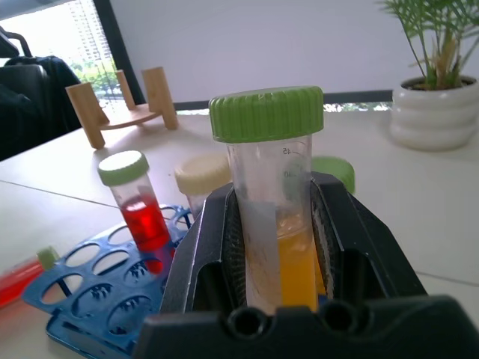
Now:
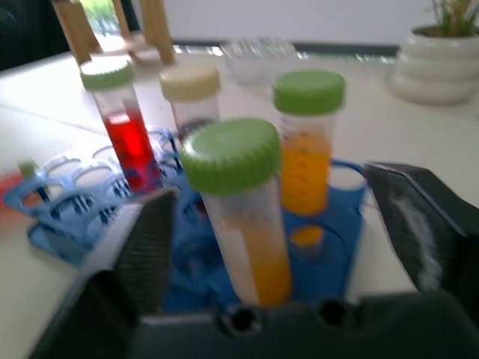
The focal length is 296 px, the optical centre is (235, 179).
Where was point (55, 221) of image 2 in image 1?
[77, 318]
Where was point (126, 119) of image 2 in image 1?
[142, 205]
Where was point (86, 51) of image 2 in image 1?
[96, 127]
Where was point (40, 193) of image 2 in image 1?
[60, 284]
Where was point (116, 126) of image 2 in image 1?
[133, 214]
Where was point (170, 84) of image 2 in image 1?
[184, 178]
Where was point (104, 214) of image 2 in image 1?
[125, 305]
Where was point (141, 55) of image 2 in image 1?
[147, 123]
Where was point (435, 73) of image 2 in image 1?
[431, 122]
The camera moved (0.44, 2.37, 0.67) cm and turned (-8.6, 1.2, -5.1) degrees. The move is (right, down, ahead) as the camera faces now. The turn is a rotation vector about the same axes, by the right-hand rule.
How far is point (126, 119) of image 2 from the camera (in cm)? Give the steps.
Same point in image 1: (142, 205)
Lens distortion: small
Corrected for the turn = (142, 205) rotated by (8.6, -1.2, 5.1) degrees = (135, 152)
Shift in y = 152 - 119 = 33 px
Pixels from centre = 152 - 179 = -27 px
Depth = (focal length * move down - pixels from centre * move ahead) / shift = (296 * 2.37 - (-27) * 0.67) / 33 = (701.52 - (-18.09)) / 33 = 719.61 / 33 = 21.8 cm
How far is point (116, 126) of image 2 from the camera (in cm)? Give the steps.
Same point in image 1: (133, 214)
Lens distortion: small
Corrected for the turn = (133, 214) rotated by (8.6, -1.2, 5.1) degrees = (126, 160)
Shift in y = 160 - 126 = 34 px
Pixels from centre = 160 - 179 = -19 px
Depth = (focal length * move down - pixels from centre * move ahead) / shift = (296 * 2.37 - (-19) * 0.67) / 34 = (701.52 - (-12.73)) / 34 = 714.25 / 34 = 21.0 cm
